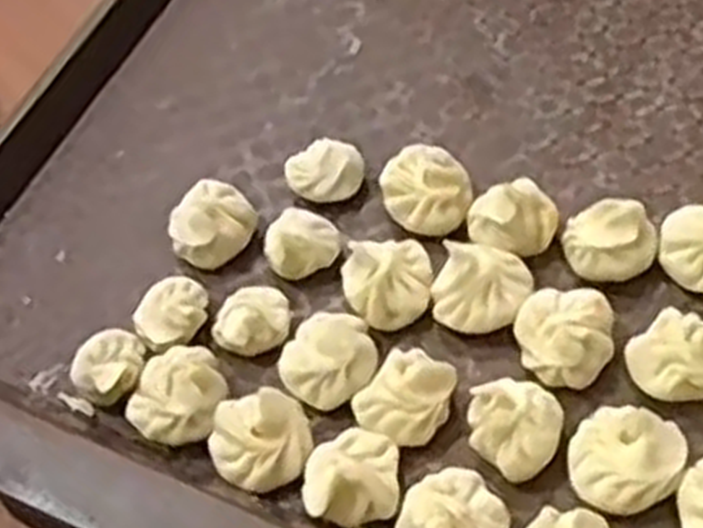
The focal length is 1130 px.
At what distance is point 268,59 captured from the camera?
1.422 feet

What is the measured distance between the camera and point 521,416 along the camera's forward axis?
0.32 meters

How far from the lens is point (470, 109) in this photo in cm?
41.1

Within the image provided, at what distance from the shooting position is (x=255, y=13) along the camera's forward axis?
0.45 meters

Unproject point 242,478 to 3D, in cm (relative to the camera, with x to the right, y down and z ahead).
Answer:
(-3.2, 6.2, 33.0)

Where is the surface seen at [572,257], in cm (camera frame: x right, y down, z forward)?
(7.1, -0.2, 36.1)

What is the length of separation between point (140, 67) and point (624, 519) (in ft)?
0.83

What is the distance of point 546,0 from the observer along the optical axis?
17.24 inches

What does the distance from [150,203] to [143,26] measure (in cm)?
9.0

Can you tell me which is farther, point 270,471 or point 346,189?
point 346,189

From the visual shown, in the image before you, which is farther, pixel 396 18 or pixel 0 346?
pixel 396 18

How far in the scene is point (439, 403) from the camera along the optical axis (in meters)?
0.33

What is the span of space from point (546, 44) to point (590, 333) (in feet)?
0.45

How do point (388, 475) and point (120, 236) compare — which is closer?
point (388, 475)

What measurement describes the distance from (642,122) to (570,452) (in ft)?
0.44

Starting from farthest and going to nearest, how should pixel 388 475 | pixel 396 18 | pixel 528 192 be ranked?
pixel 396 18 > pixel 528 192 > pixel 388 475

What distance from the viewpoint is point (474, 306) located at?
0.35 metres

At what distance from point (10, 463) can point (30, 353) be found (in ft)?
0.19

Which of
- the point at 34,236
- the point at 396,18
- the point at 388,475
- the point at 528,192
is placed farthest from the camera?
the point at 396,18

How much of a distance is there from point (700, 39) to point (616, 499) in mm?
192

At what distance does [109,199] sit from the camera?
405mm

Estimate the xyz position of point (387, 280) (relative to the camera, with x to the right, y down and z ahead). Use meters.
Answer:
(0.011, 0.005, 0.355)

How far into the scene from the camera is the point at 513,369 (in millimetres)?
348
